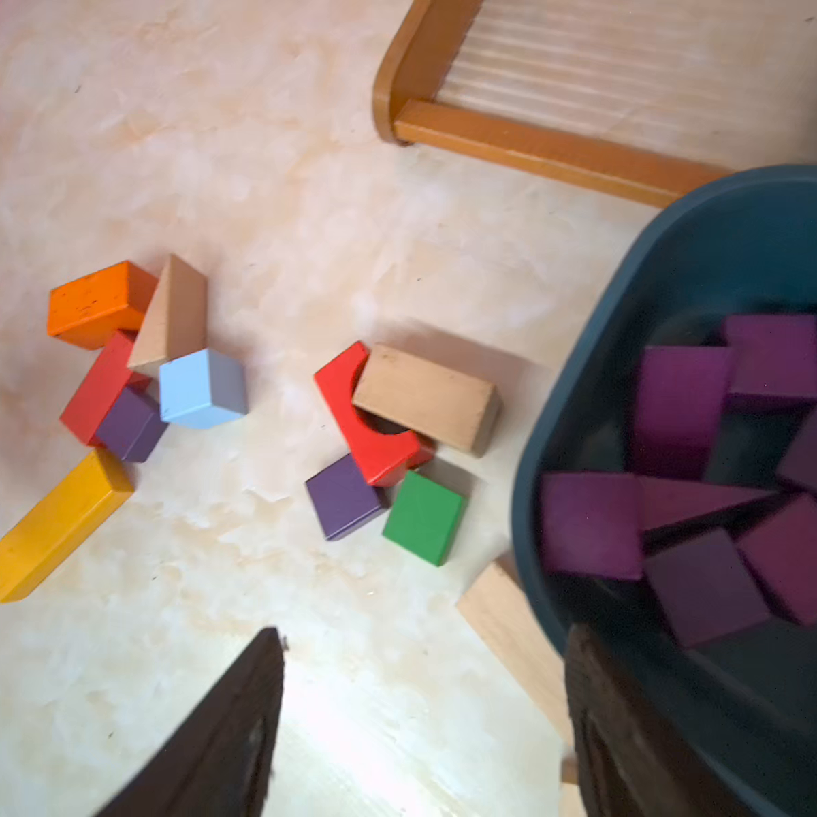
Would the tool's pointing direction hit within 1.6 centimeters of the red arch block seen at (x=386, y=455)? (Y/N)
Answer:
N
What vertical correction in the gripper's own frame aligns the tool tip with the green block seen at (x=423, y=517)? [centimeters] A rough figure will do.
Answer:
down: 5 centimeters
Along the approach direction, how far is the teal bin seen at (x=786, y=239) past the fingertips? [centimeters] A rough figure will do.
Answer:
10 centimeters
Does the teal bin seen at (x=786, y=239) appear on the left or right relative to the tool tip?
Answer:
right
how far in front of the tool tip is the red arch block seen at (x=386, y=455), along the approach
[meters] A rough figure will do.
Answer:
0.10 meters
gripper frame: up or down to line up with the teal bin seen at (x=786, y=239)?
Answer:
up
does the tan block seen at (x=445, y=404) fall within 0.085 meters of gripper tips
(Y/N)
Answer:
N
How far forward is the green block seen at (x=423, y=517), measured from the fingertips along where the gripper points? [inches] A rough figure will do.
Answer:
4 inches
